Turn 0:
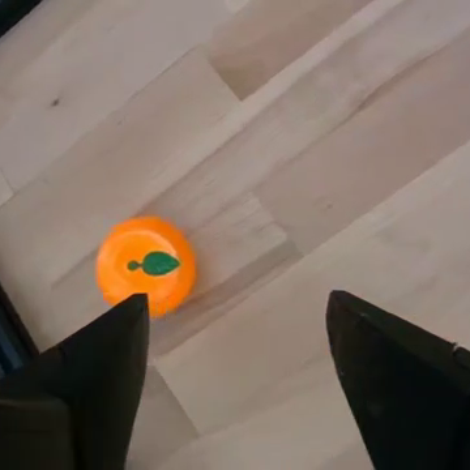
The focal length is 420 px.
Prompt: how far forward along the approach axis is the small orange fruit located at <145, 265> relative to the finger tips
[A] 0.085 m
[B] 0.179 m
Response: A

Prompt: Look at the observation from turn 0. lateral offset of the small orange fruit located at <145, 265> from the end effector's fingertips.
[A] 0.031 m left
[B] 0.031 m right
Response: A

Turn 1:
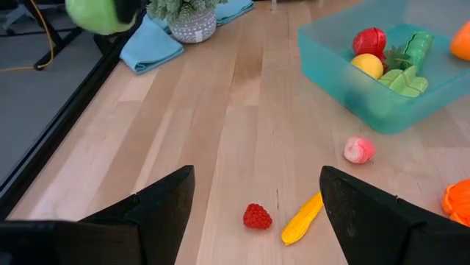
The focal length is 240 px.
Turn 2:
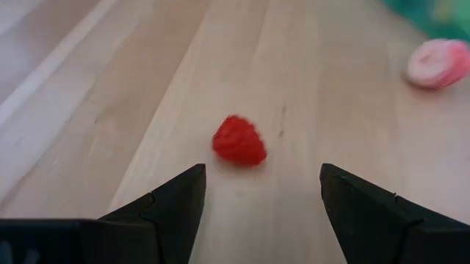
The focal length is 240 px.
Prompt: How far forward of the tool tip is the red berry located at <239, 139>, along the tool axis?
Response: 0.012 m

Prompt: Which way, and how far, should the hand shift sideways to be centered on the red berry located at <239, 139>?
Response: 0.009 m left

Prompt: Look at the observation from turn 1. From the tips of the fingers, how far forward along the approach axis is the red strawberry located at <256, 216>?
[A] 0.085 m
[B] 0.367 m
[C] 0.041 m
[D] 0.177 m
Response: A

